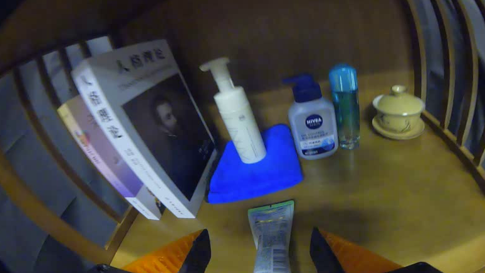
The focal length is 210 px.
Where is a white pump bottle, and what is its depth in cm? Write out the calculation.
Pixel: (237, 113)
Endpoints: (220, 117), (249, 104)
Apparent size = sqrt((249 - 220)**2 + (117 - 104)**2) = 32 px
Real size ~ 4.2 cm
Depth = focal length * real size / apparent size = 210 * 4.2 / 32 = 27.6 cm
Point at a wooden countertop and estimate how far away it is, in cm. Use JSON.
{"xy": [397, 202], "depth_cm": 19.6}
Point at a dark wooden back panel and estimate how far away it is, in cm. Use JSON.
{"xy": [283, 19], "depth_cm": 25.0}
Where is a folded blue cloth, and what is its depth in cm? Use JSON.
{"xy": [258, 170], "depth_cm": 28.0}
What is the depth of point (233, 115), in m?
0.260
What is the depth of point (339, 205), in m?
0.221
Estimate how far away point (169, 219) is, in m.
0.275
